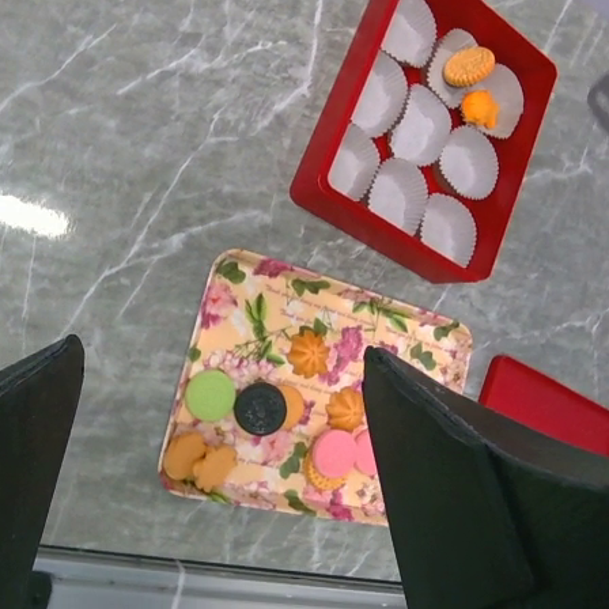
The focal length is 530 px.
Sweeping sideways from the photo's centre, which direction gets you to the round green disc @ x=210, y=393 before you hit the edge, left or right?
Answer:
left
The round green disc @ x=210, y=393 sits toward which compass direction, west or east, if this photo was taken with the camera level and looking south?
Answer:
east
